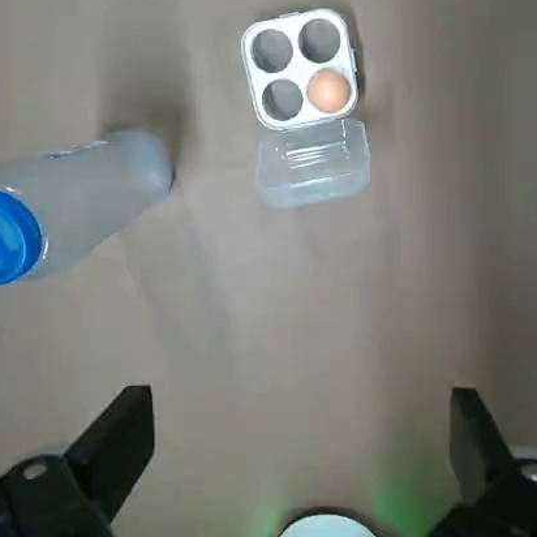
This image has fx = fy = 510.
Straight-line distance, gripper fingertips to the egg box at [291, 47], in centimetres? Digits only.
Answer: 40.9
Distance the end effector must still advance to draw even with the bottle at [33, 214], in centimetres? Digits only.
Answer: 17.7
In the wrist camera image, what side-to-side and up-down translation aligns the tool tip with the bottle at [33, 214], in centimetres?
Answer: 19.1 to the left and 3.9 up
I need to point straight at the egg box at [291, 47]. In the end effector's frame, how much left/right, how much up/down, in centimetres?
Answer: 3.8 to the left and 18.6 up
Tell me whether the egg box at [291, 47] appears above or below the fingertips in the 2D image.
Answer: above
